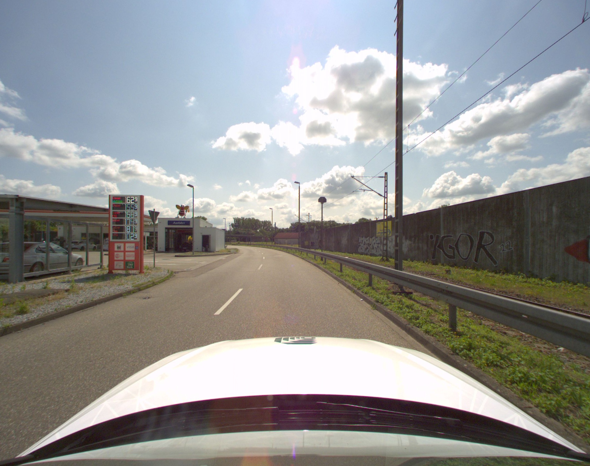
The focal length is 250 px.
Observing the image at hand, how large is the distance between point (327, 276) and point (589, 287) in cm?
943

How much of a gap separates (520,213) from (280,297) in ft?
41.0

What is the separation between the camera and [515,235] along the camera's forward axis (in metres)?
12.4

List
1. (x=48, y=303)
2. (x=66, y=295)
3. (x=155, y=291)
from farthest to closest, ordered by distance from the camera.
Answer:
(x=155, y=291), (x=66, y=295), (x=48, y=303)

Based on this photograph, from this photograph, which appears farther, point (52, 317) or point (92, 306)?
point (92, 306)

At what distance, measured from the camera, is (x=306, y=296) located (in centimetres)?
686

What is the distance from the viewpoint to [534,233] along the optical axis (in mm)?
11434

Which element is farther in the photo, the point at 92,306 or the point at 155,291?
the point at 155,291

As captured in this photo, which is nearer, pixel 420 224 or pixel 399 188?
pixel 399 188

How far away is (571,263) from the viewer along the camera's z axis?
998 centimetres

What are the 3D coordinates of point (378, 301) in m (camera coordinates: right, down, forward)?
(1.94, 1.58, 5.88)

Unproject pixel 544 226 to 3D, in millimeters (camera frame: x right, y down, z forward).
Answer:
(10715, -275, 11014)

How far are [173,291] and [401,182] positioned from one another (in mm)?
7749

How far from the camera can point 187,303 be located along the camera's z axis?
6.44 metres

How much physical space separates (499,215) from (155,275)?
17.2 metres

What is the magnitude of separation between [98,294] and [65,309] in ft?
5.30

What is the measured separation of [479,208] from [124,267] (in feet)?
61.4

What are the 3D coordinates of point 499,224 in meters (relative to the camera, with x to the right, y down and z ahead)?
(10.57, -0.39, 13.22)

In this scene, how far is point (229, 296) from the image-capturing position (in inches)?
279

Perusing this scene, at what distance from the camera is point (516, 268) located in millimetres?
12255

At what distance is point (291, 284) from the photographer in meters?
8.84

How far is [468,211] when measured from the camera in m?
15.3

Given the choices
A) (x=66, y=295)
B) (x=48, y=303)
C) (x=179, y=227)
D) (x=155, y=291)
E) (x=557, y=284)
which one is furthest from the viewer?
(x=179, y=227)
